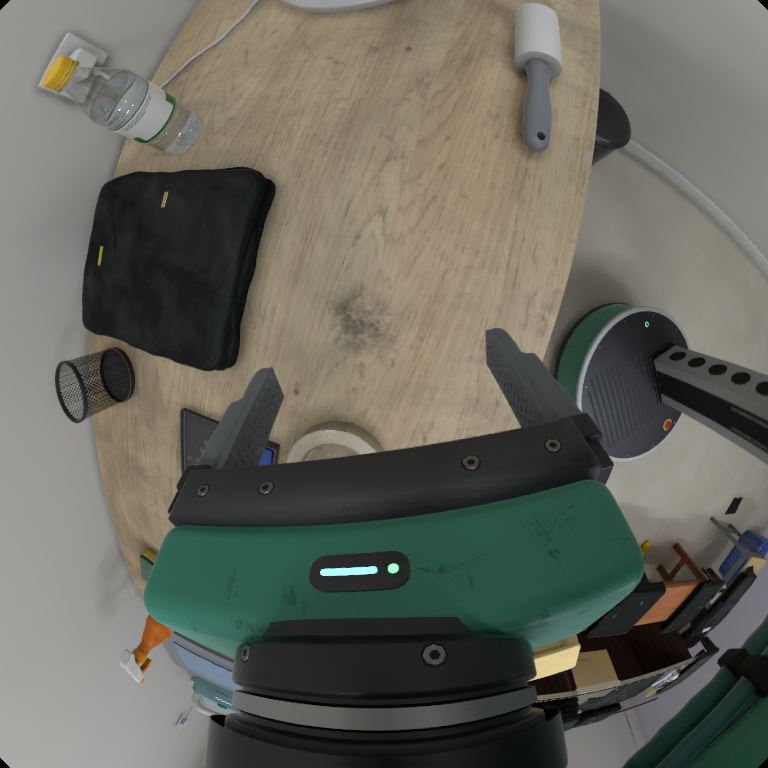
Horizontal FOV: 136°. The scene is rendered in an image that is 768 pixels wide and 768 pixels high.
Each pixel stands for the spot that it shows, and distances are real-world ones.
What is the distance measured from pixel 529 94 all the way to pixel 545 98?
0.02 m

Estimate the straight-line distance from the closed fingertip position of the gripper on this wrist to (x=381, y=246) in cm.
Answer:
17.6

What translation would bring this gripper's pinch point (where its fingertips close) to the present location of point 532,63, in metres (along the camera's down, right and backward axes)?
(-0.316, 0.154, -0.022)

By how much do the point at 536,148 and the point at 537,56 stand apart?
0.12 m

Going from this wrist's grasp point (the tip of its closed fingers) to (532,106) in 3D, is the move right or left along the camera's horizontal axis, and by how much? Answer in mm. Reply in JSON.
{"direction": "right", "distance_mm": 144}

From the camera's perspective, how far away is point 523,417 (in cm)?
11.4

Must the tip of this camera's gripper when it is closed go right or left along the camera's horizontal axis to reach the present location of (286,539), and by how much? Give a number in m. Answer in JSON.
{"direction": "left", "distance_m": 0.018}

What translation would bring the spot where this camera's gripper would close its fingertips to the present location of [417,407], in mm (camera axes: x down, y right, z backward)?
(34, 37, -167)

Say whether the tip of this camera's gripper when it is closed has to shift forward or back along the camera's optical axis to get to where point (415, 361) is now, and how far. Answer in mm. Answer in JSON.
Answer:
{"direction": "forward", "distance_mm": 154}

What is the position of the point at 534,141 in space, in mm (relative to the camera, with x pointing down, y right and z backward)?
(-224, 139, -217)

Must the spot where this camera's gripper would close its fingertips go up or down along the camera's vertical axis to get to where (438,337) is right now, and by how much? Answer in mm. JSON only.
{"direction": "up", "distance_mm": 35}

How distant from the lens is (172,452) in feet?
1.26

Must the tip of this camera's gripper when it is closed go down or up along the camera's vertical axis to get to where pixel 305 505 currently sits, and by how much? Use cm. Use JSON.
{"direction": "down", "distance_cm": 3.8}

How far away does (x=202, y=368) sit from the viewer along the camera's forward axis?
298 mm

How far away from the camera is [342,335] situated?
319mm

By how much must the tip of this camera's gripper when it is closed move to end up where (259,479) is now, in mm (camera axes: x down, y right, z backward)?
(35, -30, 87)

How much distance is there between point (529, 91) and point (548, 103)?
0.073 ft

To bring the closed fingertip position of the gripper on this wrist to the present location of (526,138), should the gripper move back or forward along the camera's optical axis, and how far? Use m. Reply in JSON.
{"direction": "forward", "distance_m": 0.055}

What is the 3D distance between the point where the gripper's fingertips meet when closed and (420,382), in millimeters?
164

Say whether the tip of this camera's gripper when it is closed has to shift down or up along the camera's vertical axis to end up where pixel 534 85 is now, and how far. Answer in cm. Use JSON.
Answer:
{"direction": "up", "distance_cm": 28.5}
